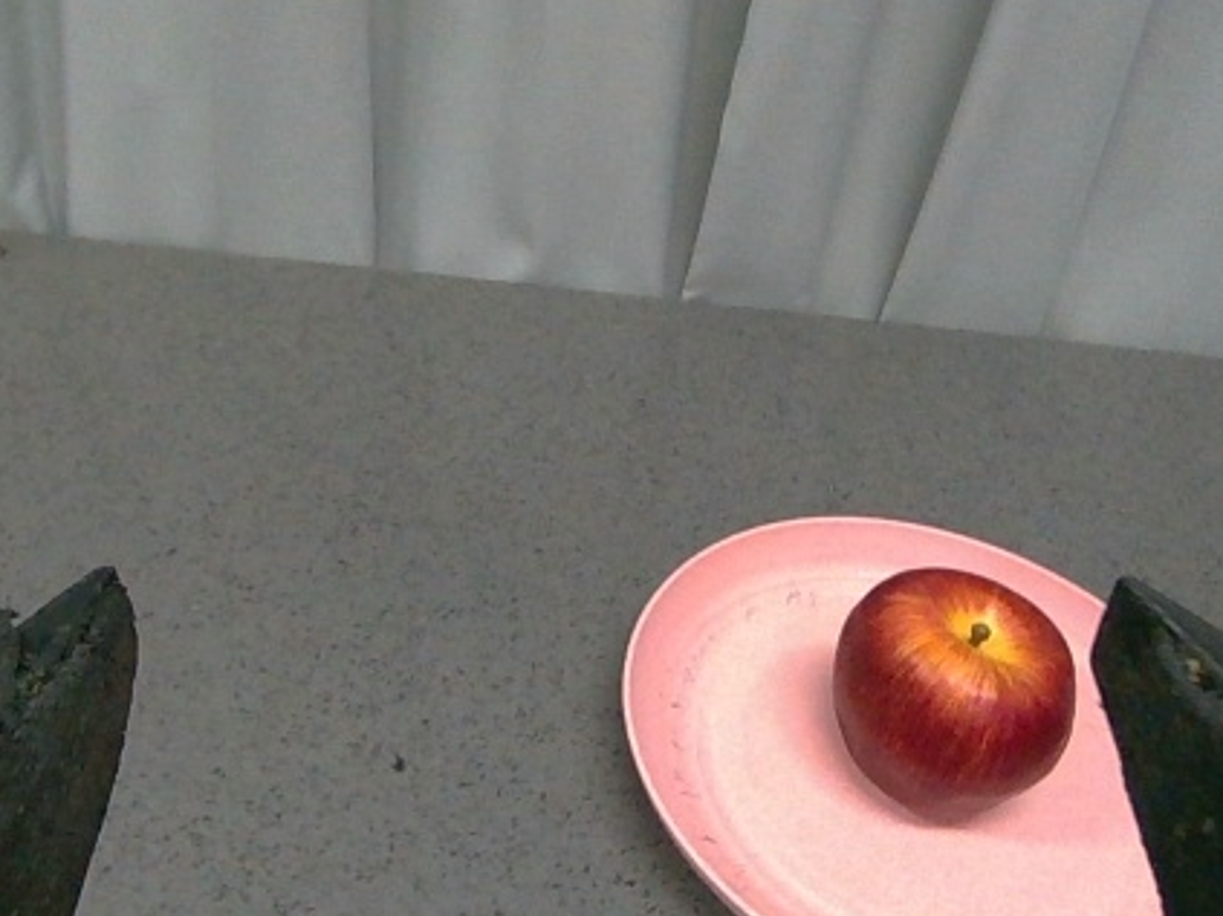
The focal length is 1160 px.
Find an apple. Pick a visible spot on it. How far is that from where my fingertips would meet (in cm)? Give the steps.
Where the fingertips would meet: at (615, 610), depth ~ 10.2 cm
Apple: at (952, 671), depth ~ 38.1 cm
Forward = object depth - fingertip depth = 38.1 - 10.2 = 27.9 cm
Right of the fingertips ~ 14.0 cm
Down from the fingertips ~ 7.1 cm
Distance = sqrt(forward**2 + right**2 + down**2) = sqrt(27.9**2 + 14.0**2 + 7.1**2) = 32.0 cm
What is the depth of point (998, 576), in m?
0.495
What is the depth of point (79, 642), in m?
0.086
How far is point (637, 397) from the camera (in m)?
0.647
